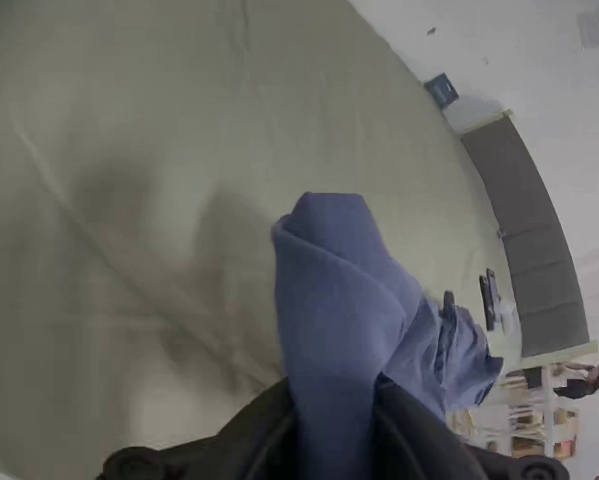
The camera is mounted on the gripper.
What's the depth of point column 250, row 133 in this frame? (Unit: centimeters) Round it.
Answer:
20 cm
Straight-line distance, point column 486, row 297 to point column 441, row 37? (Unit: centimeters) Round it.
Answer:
103 cm
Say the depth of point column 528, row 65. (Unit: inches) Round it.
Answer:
30 in
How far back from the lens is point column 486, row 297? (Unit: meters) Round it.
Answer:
0.56 m
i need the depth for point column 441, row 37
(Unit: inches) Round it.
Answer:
31 in
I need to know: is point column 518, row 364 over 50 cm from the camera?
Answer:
Yes
